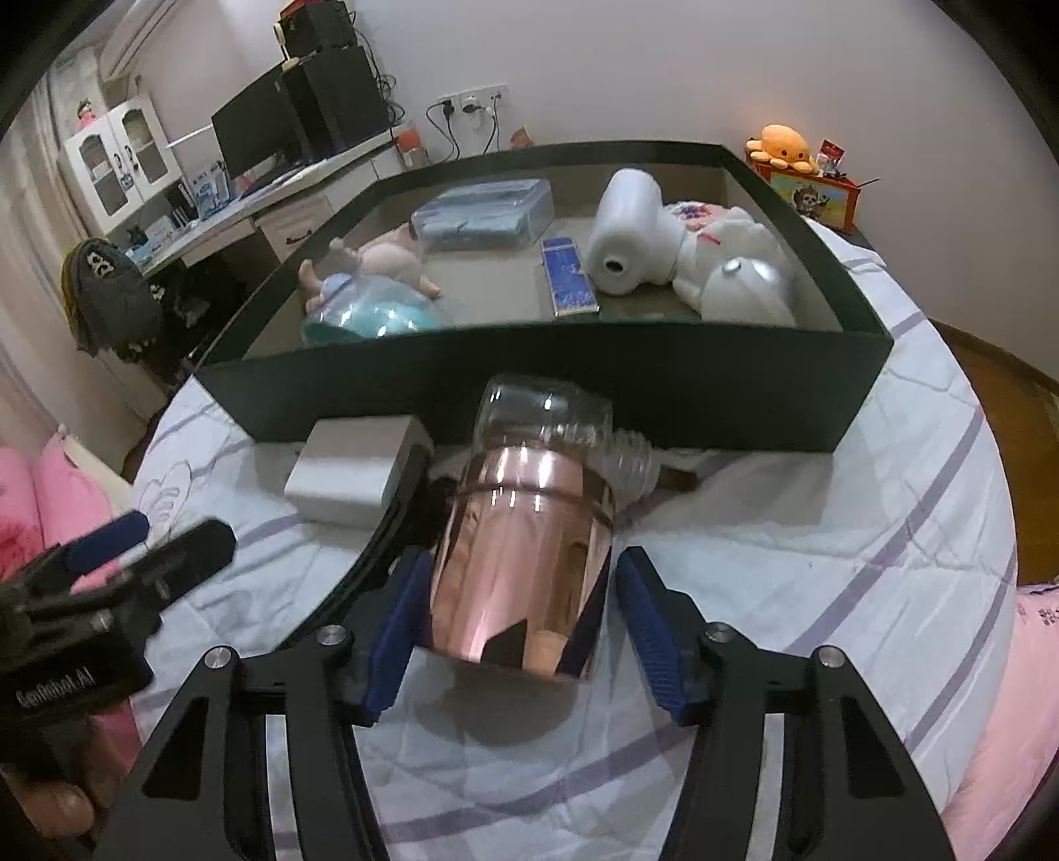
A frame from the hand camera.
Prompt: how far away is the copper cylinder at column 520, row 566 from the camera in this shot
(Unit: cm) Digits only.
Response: 8.9

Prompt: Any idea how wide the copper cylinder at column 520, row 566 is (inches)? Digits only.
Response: 1.6

